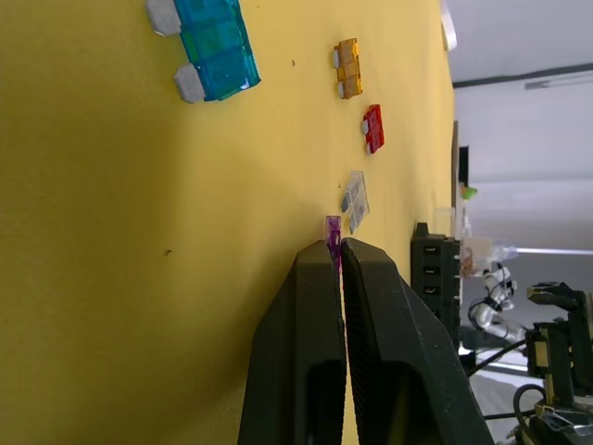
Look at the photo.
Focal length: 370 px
Q: what depth is the purple fuse at pixel column 333, row 229 at
A: Approx. 11.0 cm
Q: what depth is the point at column 301, row 188 at
A: Approx. 10.0 cm
Q: what depth is the point at column 316, row 31 at
A: Approx. 10.9 cm
Q: what depth is the point at column 439, row 271 at
A: Approx. 25.3 cm
Q: what depth is the point at column 245, row 340 at
A: Approx. 7.6 cm
